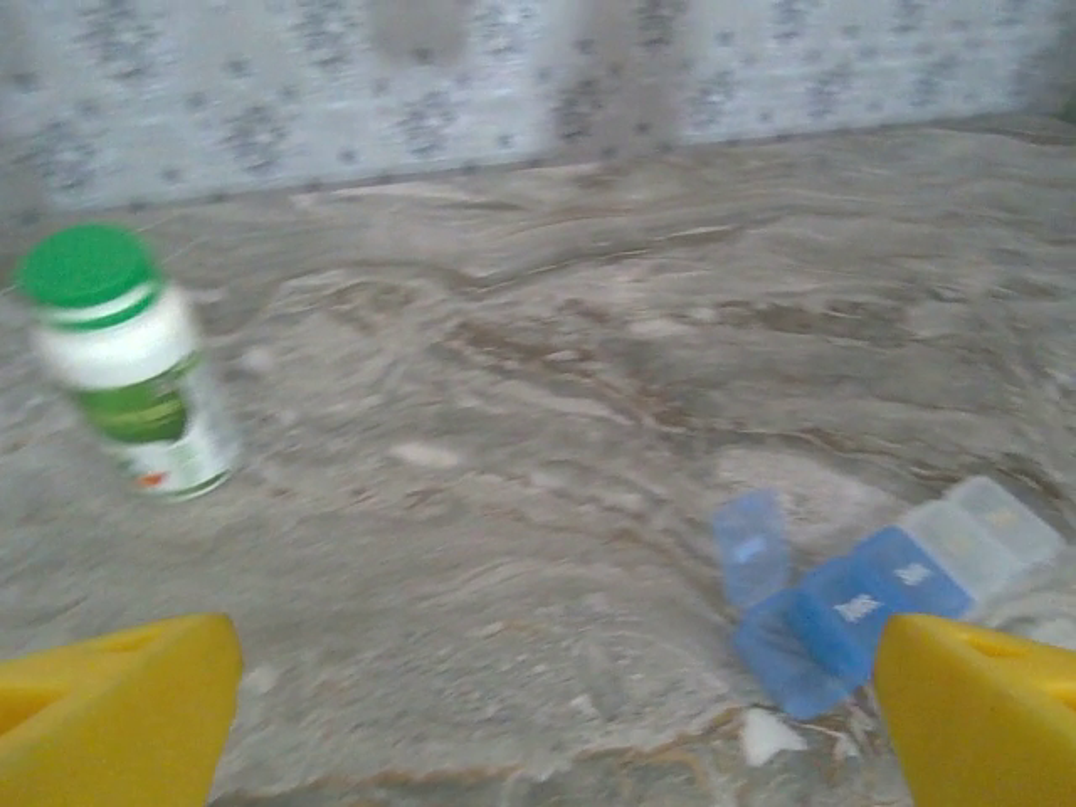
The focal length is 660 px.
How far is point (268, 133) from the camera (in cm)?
44.0
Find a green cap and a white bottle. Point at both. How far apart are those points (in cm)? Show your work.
Green cap: pixel (88, 264), depth ≈ 21.7 cm
White bottle: pixel (118, 332), depth ≈ 21.9 cm
Offset across the image ≈ 2.4 cm
Depth offset = 21.9 - 21.7 = 0.2 cm
Distance = sqrt(offset across the image^2 + depth offset^2) = sqrt(2.4^2 + 0.2^2) = 2.4 cm
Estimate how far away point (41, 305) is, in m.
0.210
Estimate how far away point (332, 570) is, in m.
0.263
